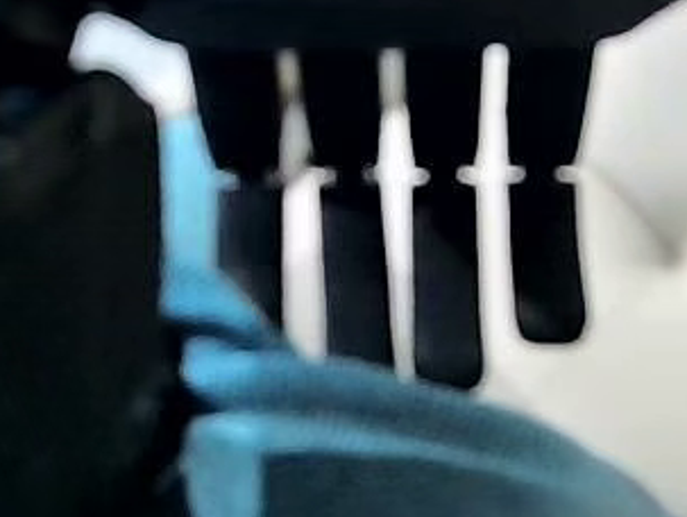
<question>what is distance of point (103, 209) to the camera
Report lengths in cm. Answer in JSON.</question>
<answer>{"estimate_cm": 6.2}</answer>
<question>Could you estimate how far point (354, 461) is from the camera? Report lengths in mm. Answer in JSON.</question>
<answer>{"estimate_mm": 83}</answer>
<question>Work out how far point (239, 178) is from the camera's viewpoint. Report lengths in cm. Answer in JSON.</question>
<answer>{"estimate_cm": 13.0}</answer>
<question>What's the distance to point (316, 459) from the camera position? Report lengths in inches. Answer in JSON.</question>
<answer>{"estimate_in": 3.3}</answer>
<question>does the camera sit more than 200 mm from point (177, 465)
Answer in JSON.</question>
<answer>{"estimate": false}</answer>
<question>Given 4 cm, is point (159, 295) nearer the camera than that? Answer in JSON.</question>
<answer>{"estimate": false}</answer>
